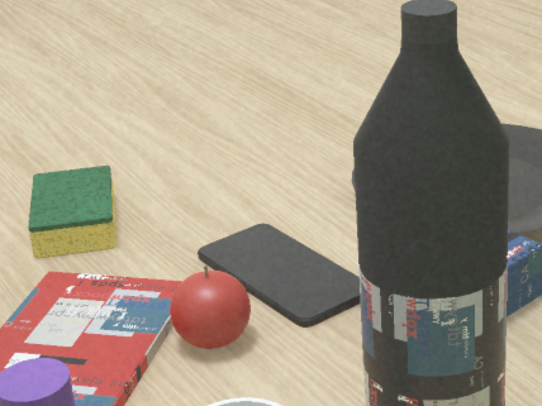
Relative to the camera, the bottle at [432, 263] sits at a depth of 64.7 centimeters.
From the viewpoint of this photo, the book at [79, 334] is 91.9 centimeters away.
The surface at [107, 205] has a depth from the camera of 106.6 centimeters.
